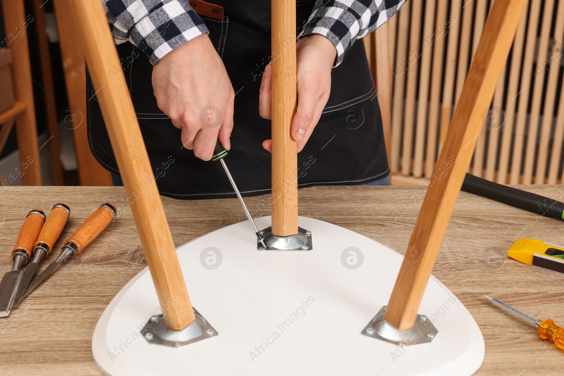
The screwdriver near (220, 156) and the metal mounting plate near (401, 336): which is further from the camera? The screwdriver
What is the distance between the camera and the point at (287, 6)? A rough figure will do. 716mm
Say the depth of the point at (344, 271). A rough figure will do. 761mm
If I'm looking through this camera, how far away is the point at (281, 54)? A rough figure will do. 729mm
